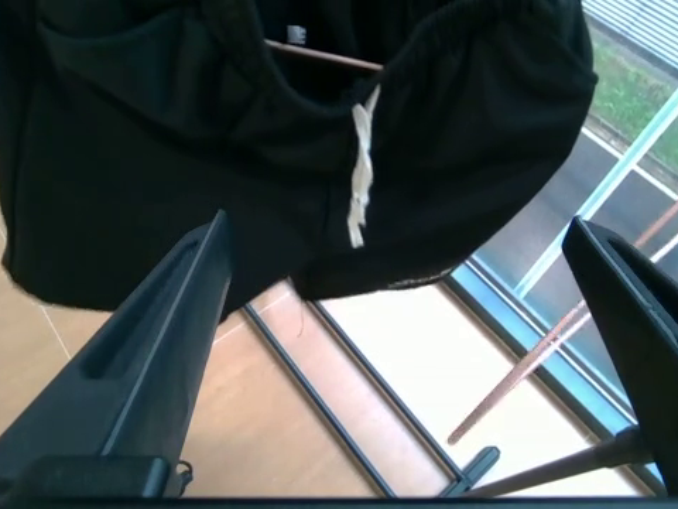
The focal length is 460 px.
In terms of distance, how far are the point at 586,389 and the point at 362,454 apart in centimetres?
61.0

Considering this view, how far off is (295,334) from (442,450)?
47.1 cm

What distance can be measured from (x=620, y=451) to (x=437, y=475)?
2.500ft

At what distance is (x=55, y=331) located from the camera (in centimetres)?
126.0

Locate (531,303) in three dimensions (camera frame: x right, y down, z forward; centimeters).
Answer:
(53.5, 13.5, 123.2)

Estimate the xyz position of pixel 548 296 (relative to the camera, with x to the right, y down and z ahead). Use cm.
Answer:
(57.5, 11.4, 121.2)

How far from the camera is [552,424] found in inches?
44.55

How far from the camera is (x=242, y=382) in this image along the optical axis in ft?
3.818

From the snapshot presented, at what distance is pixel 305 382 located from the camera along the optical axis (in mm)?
1160

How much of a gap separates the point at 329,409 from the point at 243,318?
0.333 meters

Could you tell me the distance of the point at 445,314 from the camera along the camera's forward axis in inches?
49.72

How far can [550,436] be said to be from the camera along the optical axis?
111.9 centimetres

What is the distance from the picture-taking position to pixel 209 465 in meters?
1.074

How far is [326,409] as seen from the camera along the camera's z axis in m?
1.129

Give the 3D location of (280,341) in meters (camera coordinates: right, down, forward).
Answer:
(-0.153, 0.230, 1.220)

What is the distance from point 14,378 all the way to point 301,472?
2.517 feet

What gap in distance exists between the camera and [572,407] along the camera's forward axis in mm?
1149

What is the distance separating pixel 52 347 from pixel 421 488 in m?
1.013
